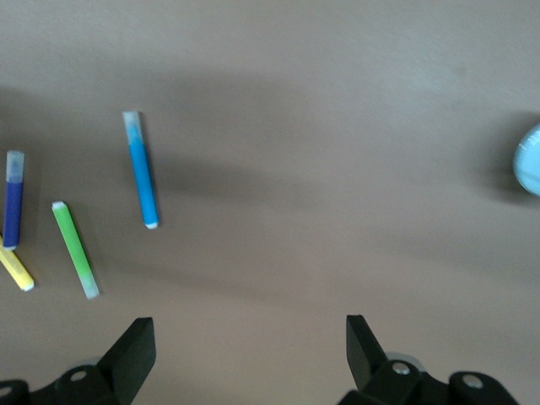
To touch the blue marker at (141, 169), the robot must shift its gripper 129 millimetres to the left, 75 millimetres up and 201 millimetres forward.
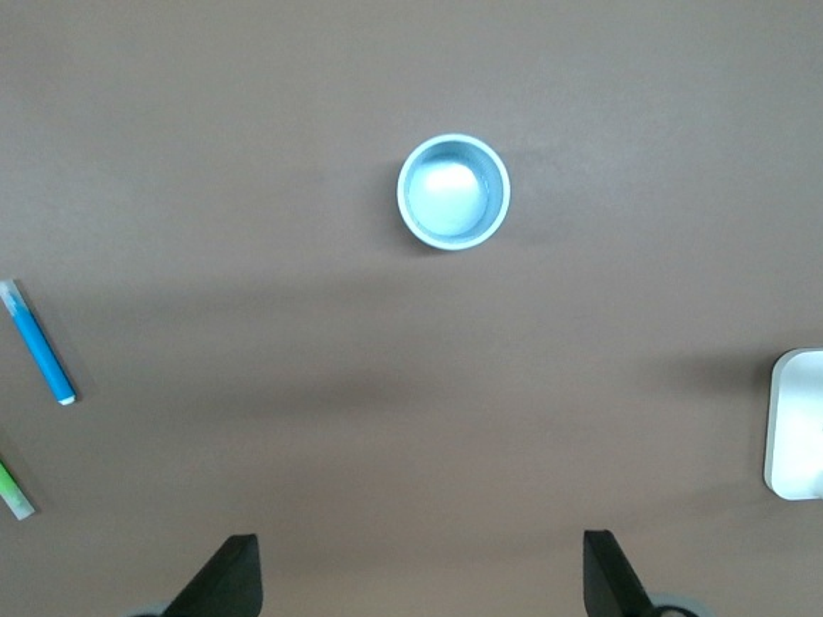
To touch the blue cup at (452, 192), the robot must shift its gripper 9 millimetres to the right, 160 millimetres up and 378 millimetres forward.
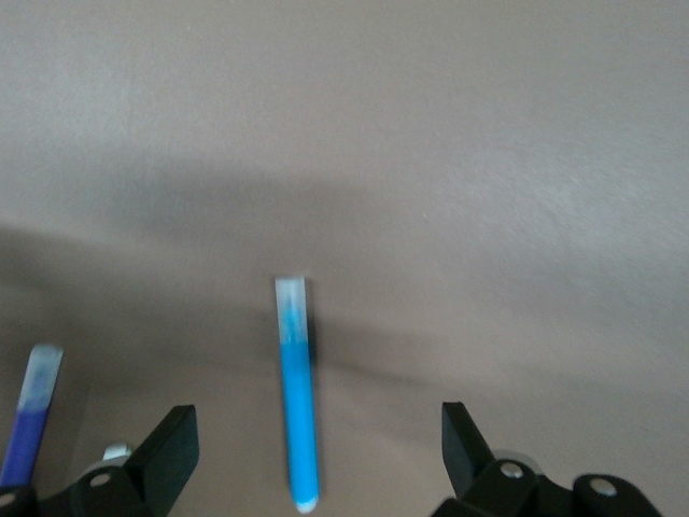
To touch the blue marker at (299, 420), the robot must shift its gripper 14 millimetres to the left, 32 millimetres down and 53 millimetres forward.
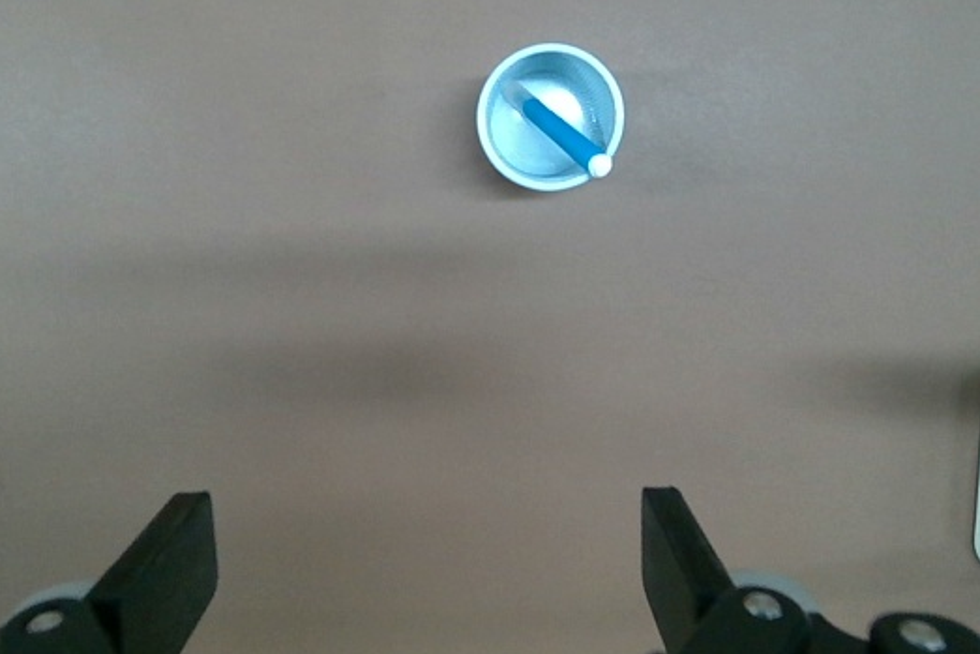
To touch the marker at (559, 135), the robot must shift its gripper 66 millimetres to the right, 91 millimetres up and 306 millimetres forward.
